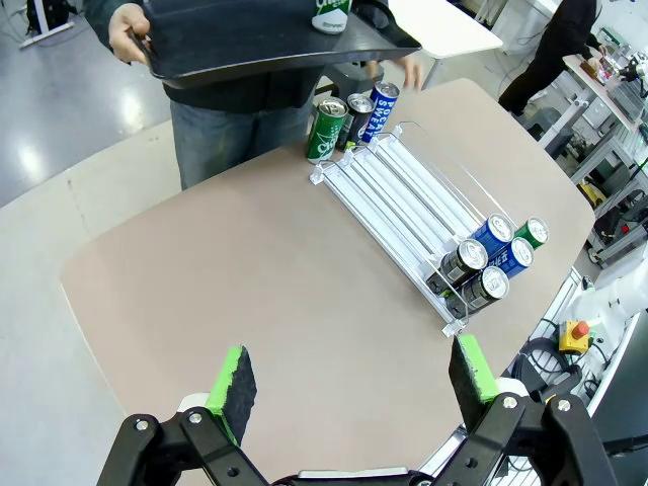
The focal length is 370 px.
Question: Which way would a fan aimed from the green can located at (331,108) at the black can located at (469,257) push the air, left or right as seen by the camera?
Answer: Right.

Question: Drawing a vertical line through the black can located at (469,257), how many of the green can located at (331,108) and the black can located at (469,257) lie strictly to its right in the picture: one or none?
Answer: None.

